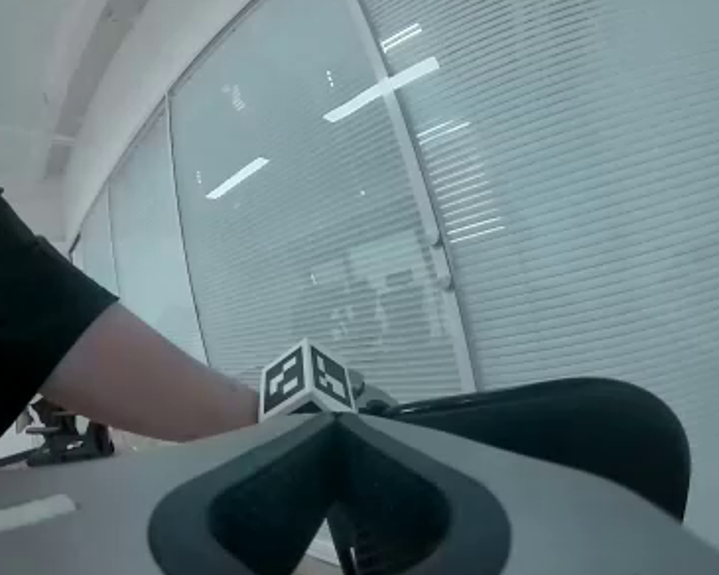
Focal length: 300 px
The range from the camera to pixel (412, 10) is 68.1 cm.
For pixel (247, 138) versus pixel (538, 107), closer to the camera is pixel (538, 107).
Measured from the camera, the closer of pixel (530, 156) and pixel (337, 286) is pixel (530, 156).
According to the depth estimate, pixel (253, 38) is 99.7 cm from the camera.
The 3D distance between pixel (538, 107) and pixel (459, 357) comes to 64.9 cm.
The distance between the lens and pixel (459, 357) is 73.9 cm.
